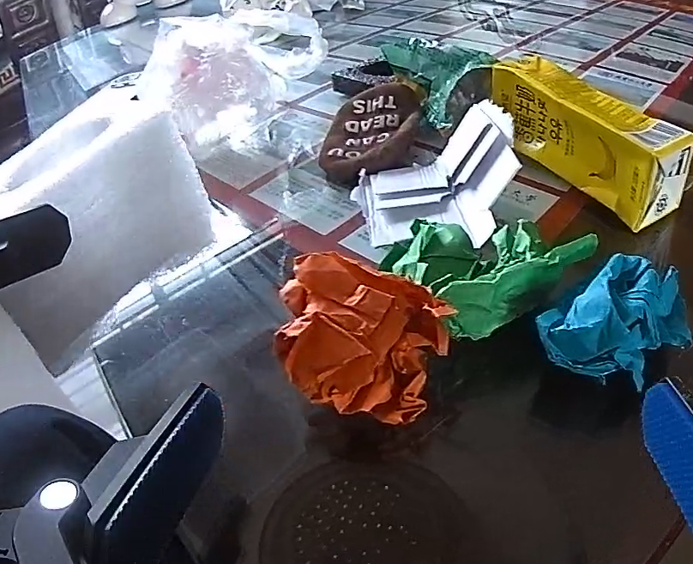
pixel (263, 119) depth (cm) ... 36.5
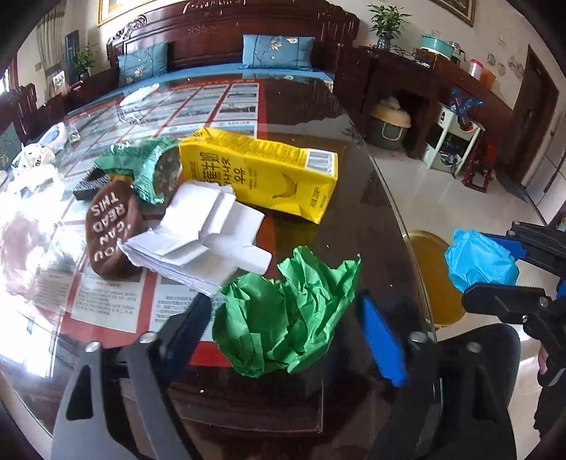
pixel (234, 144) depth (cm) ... 14.7
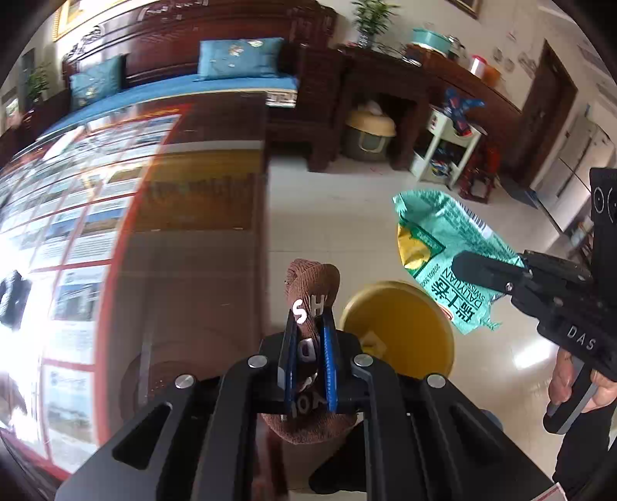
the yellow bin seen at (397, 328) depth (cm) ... 61.7
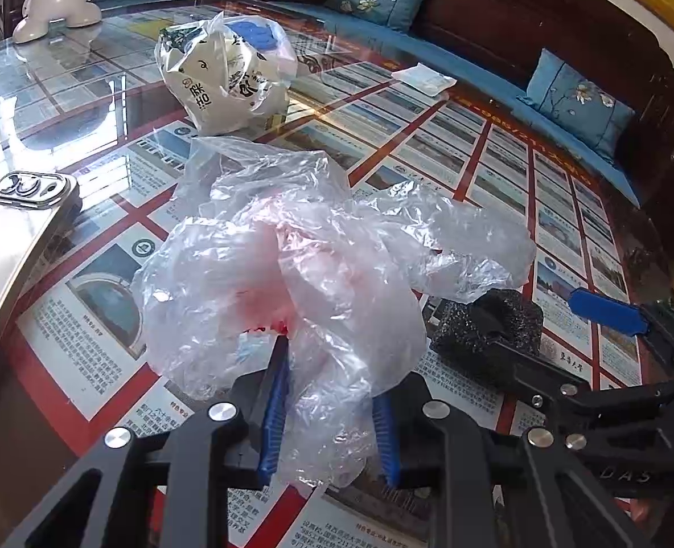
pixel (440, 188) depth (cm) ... 30.3
